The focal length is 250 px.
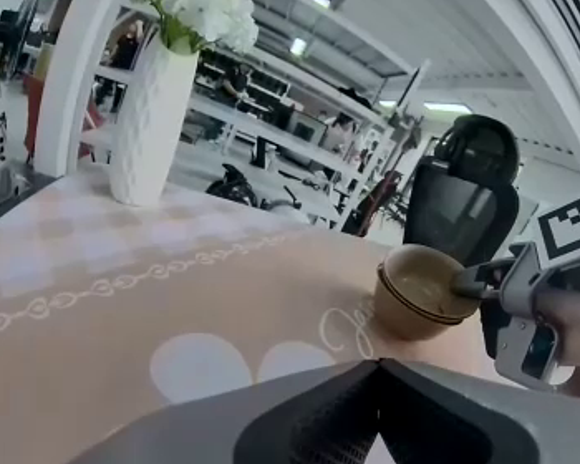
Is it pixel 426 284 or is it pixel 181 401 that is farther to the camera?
pixel 426 284

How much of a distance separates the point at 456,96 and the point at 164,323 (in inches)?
176.91

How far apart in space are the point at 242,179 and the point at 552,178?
432.6 cm

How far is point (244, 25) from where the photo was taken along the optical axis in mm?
223

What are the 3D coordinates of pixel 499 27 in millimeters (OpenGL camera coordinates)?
(1444, 1641, -1134)

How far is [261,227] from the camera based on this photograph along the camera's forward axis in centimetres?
37.5

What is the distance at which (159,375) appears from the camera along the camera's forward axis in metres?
0.146

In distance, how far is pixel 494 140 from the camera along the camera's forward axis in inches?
18.29

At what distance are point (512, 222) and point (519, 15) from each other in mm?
2138

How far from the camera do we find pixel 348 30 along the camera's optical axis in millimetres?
1291

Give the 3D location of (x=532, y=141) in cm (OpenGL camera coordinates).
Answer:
(383.5, 157.9, -268.1)

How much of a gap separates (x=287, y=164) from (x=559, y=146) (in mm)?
3962

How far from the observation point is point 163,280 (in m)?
0.220

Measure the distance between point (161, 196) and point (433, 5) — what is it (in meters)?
2.931

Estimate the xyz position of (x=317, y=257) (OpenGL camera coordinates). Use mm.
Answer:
(37, -36, -352)

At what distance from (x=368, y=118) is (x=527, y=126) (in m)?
3.125

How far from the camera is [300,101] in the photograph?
539.8 centimetres

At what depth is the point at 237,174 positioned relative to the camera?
154.4cm

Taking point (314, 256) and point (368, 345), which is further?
point (314, 256)

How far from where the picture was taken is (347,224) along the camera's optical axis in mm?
2563

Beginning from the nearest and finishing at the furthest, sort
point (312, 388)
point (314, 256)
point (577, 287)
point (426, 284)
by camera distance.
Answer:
point (312, 388)
point (577, 287)
point (426, 284)
point (314, 256)

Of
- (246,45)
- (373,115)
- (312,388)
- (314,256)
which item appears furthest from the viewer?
(373,115)

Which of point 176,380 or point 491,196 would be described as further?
point 491,196
